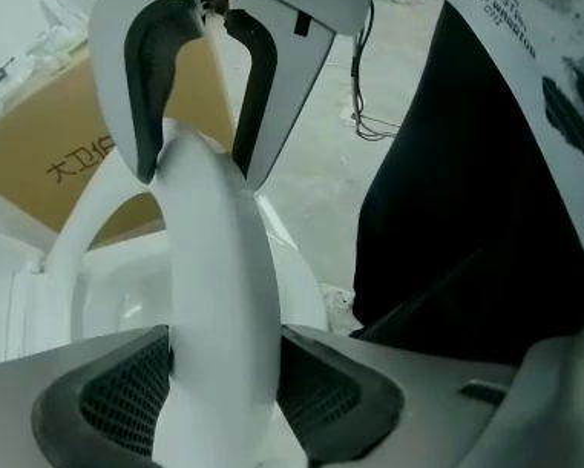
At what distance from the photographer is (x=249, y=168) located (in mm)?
111

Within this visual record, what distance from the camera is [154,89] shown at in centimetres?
8.8

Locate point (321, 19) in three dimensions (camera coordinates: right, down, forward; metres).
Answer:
(0.018, -0.084, 0.074)

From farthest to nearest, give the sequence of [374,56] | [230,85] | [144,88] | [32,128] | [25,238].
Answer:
[374,56]
[230,85]
[25,238]
[32,128]
[144,88]

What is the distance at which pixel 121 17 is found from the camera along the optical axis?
5.3 centimetres

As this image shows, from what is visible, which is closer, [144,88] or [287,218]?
[144,88]

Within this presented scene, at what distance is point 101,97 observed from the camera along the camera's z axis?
0.229 feet

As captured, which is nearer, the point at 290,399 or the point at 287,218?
the point at 290,399

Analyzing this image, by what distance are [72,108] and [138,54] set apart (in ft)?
1.835

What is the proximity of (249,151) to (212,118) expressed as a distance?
1.992ft

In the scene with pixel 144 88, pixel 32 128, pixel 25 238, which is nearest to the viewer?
pixel 144 88

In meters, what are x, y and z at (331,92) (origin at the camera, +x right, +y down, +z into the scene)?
(0.258, -0.768, 1.198)

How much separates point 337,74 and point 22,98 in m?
1.530

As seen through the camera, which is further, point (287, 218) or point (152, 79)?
point (287, 218)

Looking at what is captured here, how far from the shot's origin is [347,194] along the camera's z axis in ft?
3.038

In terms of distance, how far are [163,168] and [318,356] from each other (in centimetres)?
10.4

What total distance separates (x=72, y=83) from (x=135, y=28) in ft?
1.764

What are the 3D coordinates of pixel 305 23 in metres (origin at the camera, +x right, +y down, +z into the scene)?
(0.012, -0.084, 0.076)

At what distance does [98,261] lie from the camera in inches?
12.35

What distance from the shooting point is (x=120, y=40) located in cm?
5.8

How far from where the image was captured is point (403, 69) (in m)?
1.328

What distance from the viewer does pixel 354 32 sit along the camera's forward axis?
0.079 meters

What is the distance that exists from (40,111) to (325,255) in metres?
0.943
